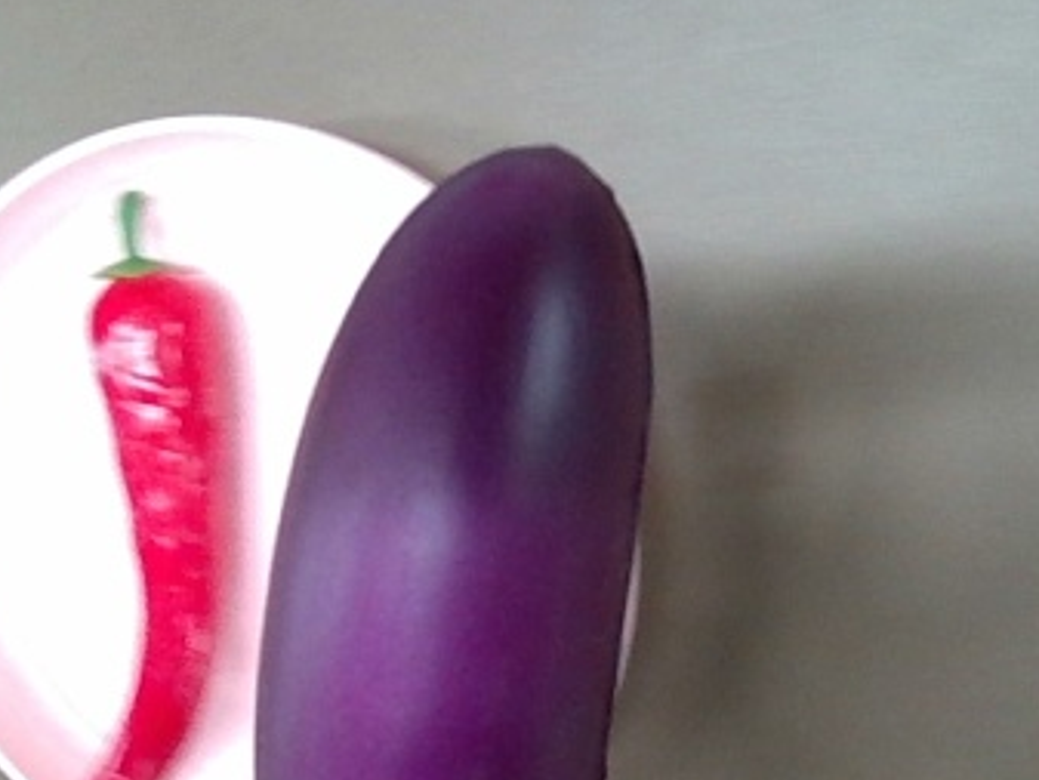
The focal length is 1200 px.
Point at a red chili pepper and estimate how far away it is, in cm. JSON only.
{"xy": [155, 316], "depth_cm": 28.8}
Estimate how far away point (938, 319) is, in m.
0.26
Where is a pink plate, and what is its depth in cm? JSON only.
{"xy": [4, 531], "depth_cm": 31.9}
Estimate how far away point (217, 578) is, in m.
0.31
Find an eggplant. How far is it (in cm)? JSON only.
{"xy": [457, 525], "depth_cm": 11.3}
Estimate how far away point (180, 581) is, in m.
0.30
